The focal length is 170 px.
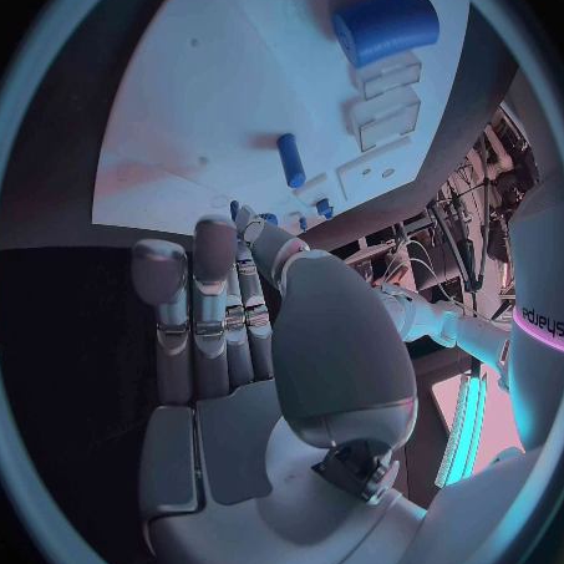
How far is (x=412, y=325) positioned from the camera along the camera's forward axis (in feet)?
1.080

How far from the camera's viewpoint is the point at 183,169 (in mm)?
132

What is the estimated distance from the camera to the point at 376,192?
0.955 ft

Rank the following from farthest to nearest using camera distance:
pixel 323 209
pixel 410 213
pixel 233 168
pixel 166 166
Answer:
pixel 410 213 > pixel 323 209 > pixel 233 168 > pixel 166 166

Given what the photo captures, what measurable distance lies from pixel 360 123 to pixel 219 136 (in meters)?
0.126

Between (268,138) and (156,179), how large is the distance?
0.116 metres

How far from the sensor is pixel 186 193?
0.162 metres

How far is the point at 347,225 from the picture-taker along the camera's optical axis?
48.5cm

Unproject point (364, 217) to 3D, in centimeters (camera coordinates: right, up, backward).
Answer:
(24.1, 15.2, -44.1)

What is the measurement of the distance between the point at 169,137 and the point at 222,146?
0.155ft

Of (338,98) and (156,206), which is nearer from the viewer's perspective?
(338,98)

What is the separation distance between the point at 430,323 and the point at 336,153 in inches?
18.02

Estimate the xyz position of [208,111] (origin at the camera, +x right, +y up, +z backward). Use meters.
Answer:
(-0.055, 0.103, -0.093)

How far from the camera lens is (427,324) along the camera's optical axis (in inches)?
14.00

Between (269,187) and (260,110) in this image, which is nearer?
(260,110)

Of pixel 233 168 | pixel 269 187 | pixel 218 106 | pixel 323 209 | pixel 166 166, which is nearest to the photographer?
pixel 218 106

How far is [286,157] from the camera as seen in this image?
0.414ft

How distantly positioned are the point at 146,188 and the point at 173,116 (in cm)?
7.8

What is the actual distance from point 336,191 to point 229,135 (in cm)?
19.2

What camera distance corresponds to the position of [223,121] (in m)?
0.105

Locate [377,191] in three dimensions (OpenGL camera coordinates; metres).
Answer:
(0.195, 0.148, -0.287)

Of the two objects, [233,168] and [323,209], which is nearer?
[233,168]

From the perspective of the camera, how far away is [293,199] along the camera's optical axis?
25.0 centimetres
